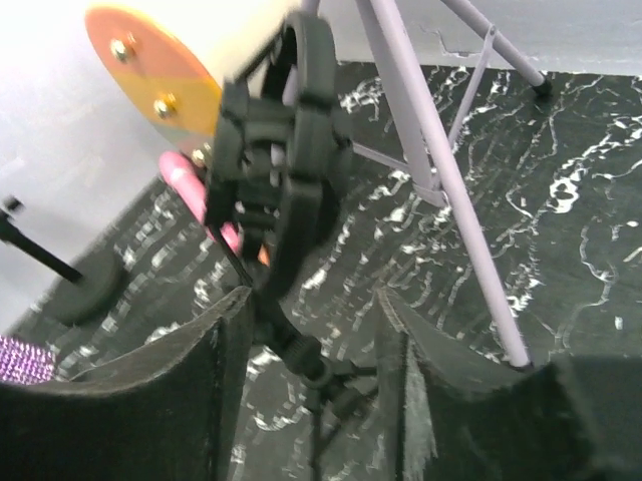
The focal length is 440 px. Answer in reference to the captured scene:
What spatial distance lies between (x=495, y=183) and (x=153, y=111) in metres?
0.422

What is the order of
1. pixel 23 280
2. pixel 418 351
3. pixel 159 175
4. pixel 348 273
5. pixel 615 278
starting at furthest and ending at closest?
pixel 159 175 > pixel 23 280 > pixel 348 273 > pixel 615 278 > pixel 418 351

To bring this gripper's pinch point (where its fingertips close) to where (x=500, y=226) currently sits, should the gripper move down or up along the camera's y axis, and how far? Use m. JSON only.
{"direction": "up", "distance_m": 0.032}

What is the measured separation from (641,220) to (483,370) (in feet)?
1.214

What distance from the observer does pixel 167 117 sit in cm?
52.1

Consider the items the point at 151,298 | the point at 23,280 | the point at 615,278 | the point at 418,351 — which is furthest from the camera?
the point at 23,280

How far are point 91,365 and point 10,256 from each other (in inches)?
8.71

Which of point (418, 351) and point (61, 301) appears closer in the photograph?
point (418, 351)

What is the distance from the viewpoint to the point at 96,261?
593 mm

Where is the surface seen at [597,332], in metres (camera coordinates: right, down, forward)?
(0.207, 0.069, 0.317)

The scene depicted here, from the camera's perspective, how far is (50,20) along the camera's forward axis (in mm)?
568

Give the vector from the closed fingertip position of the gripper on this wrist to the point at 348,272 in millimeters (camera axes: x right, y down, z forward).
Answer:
(31, 13, 292)

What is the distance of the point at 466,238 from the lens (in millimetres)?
283

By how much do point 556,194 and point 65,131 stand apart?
623mm

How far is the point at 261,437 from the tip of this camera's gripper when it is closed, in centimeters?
27.2

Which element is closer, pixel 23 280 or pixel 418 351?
pixel 418 351

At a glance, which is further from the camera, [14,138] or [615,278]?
[14,138]

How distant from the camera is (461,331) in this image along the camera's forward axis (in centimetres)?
35.9

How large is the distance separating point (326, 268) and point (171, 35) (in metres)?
0.267

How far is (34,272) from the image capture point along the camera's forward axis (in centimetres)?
62.5

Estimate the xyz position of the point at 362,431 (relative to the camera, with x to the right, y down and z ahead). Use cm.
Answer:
(3.3, 15.1, 34.1)

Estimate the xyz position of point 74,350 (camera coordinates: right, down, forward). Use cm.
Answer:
(-29.7, 13.3, 53.0)

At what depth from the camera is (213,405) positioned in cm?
11.7

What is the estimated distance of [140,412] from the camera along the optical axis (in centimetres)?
7.4

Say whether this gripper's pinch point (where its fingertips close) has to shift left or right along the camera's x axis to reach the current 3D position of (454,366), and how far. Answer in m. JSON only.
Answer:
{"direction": "right", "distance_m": 0.028}

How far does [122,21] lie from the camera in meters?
0.433

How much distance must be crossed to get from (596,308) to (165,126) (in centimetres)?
53.3
